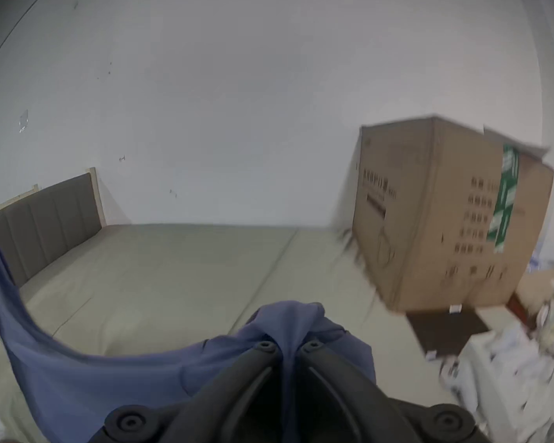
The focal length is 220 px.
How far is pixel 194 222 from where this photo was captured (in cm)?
113.7

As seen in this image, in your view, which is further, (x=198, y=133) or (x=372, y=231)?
(x=198, y=133)

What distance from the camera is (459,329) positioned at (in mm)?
407

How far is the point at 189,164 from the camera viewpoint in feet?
3.395

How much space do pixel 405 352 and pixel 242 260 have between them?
23.12 inches

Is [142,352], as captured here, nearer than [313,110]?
Yes

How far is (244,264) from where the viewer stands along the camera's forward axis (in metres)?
0.750

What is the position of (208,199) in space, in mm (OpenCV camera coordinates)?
(-346, -113, 1087)

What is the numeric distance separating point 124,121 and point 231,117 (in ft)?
2.100

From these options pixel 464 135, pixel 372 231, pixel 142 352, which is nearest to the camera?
pixel 464 135

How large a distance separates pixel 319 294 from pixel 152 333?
45.7cm

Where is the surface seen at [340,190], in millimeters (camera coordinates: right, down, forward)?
(298, -152, 1014)

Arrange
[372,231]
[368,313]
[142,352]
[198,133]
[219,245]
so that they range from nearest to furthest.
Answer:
[142,352] → [368,313] → [372,231] → [219,245] → [198,133]

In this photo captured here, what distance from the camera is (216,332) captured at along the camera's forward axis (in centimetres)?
45.9

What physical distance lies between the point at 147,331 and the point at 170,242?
52.2 cm

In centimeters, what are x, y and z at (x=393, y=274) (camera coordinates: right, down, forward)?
(31.1, 13.7, 52.9)

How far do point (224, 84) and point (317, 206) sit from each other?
73.2cm

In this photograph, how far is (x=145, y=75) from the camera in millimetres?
883

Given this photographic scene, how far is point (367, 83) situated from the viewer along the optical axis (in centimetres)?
83.0

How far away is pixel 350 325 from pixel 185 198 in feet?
3.187

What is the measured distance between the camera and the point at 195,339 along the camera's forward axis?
0.434m

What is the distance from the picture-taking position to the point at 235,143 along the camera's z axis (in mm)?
987
